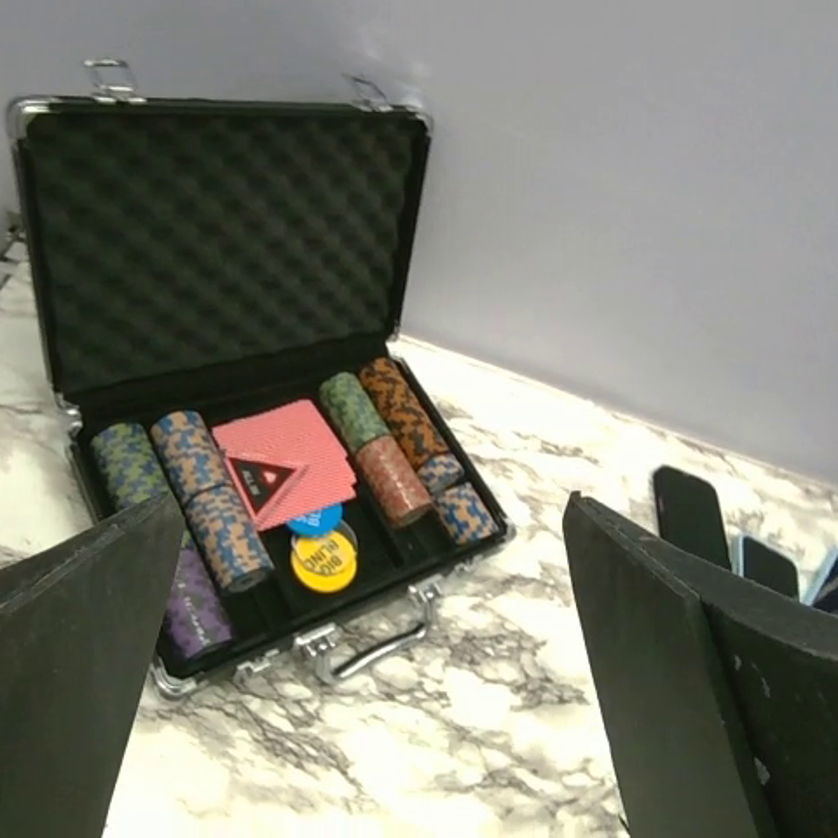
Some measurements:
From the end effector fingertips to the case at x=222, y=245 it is 39.9 cm.
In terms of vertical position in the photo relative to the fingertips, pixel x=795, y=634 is further down.
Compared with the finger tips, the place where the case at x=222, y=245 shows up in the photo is higher.
